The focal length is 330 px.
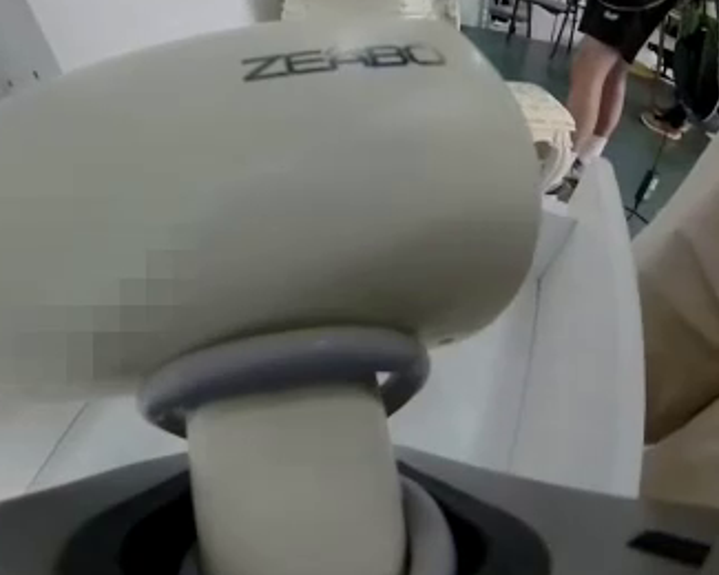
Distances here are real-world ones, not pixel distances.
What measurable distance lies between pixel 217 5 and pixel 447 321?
1084mm

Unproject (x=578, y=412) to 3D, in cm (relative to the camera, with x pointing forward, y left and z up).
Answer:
(14.6, -10.6, -5.8)

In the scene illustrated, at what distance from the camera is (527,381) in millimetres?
227

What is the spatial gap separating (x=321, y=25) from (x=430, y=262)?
0.055 metres

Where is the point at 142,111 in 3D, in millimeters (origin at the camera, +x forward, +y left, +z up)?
(48, 38, 33)

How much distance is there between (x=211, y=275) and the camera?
0.181ft

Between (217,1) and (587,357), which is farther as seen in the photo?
(217,1)

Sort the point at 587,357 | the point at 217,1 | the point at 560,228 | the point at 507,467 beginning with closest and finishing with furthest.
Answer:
the point at 587,357, the point at 507,467, the point at 560,228, the point at 217,1

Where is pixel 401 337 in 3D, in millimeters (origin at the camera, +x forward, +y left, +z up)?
(75, -9, -11)

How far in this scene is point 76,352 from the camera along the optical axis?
5.5 cm

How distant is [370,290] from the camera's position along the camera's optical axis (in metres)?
0.067

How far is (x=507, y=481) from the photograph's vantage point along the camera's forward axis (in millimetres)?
76

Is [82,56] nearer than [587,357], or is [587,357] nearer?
[587,357]

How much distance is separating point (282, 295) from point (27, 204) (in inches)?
2.07

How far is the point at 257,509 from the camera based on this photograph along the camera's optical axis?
60mm

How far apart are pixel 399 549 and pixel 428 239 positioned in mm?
67

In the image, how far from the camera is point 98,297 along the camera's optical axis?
0.050m

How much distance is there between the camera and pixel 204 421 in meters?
0.065

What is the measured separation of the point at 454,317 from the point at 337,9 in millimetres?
1040

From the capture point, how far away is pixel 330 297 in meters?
0.065

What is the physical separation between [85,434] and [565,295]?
360 millimetres

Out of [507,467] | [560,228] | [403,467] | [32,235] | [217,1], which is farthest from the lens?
[217,1]

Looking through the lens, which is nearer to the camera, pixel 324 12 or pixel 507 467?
pixel 507 467
